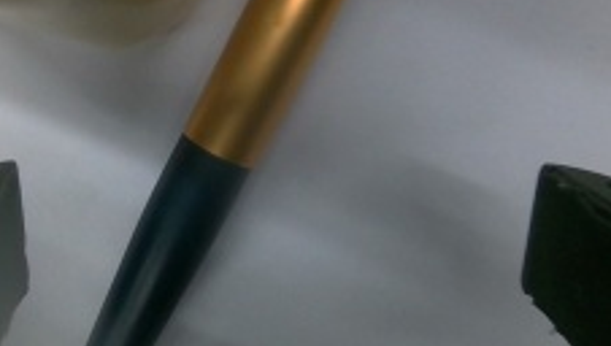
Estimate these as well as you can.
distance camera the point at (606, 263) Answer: 8.5 cm
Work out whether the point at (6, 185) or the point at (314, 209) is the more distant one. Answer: the point at (314, 209)
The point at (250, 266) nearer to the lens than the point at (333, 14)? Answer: no
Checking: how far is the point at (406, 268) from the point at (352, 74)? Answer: 4.6 cm
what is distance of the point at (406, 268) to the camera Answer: 13.8 cm
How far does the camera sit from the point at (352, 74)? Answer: 13.3 cm
